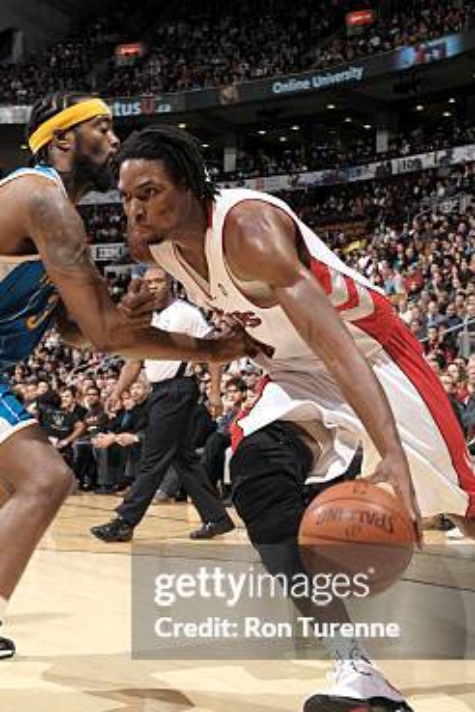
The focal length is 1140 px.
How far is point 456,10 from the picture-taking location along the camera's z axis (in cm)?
2492

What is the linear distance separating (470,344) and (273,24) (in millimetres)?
20478

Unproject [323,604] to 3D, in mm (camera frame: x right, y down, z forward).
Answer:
(208, 604, 2753)

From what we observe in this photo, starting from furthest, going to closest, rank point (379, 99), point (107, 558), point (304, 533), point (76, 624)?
1. point (379, 99)
2. point (107, 558)
3. point (76, 624)
4. point (304, 533)

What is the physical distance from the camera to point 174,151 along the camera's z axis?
9.09ft

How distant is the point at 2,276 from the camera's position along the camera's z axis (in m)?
3.09

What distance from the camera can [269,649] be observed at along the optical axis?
3930 millimetres

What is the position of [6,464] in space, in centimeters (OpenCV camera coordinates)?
(-58, 27, 288)

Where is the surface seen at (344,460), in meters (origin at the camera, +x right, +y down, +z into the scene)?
(0.31, 0.30, 3.30)

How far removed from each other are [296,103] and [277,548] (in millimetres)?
26902

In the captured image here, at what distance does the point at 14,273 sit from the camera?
3087 mm

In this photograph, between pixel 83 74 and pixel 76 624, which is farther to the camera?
pixel 83 74

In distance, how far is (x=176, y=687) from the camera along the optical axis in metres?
3.34

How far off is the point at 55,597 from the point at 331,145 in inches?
1060

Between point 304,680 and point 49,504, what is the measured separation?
1.12m

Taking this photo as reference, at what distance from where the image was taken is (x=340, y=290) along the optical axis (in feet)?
9.62

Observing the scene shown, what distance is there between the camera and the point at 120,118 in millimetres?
30559

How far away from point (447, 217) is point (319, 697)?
62.6 ft

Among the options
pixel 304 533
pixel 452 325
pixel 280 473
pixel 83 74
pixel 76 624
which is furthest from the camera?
pixel 83 74

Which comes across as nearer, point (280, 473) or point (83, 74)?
point (280, 473)

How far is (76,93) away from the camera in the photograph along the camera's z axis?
3199mm

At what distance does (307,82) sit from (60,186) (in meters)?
24.9

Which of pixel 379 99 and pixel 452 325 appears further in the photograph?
pixel 379 99
